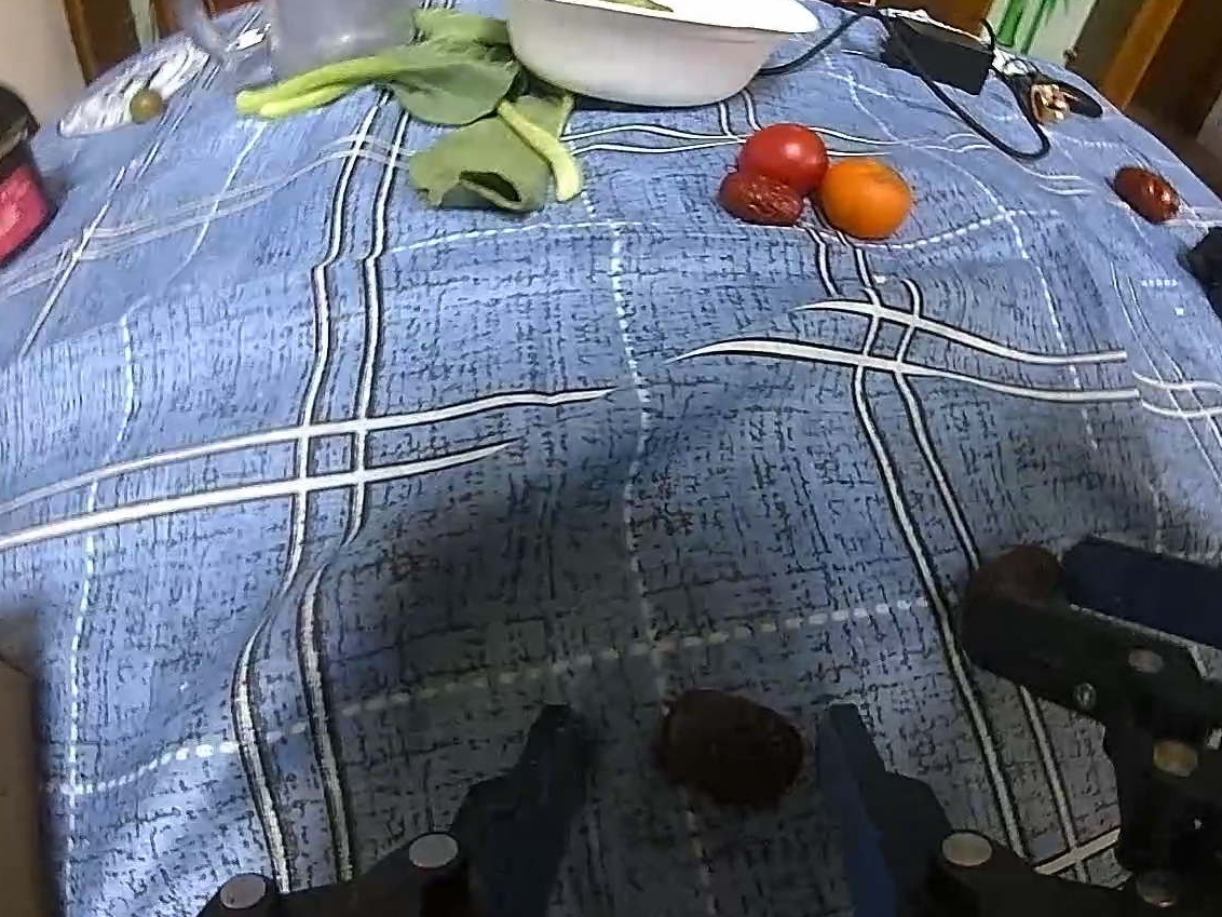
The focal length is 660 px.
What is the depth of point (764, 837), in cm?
12.1
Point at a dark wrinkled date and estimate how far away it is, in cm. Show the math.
Position in the image: (730, 749)
Endpoints: (663, 719), (795, 779)
Span in the image = sqrt((795 - 663)**2 + (779 - 719)**2) = 145 px
Physical span ~ 2.7 cm
Distance from the camera = focal length * physical span / span in the image = 660 * 2.7 / 145 = 12.3 cm
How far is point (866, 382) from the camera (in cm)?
18.0
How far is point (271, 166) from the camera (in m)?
0.201
